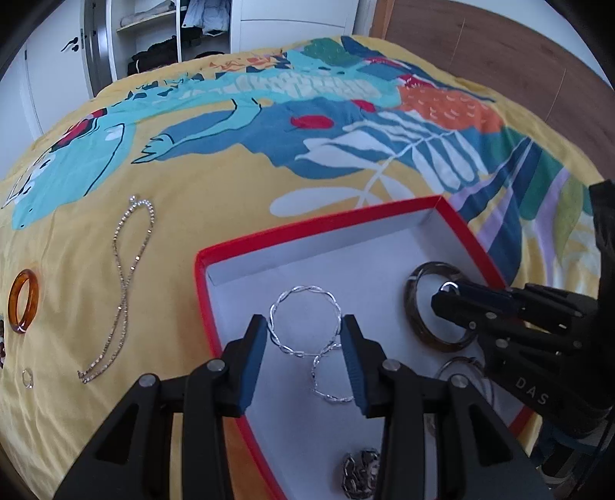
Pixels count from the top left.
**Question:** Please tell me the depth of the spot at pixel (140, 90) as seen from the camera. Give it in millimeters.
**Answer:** 383 mm

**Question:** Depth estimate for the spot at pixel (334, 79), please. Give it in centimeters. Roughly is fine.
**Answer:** 46 cm

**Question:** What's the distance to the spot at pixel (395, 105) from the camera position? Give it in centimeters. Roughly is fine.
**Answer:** 39 cm

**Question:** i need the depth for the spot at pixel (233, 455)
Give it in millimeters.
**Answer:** 96 mm

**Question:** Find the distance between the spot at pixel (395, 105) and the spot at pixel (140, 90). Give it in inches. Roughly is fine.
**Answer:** 25 in

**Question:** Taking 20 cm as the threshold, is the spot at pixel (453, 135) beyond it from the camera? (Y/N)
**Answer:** Y

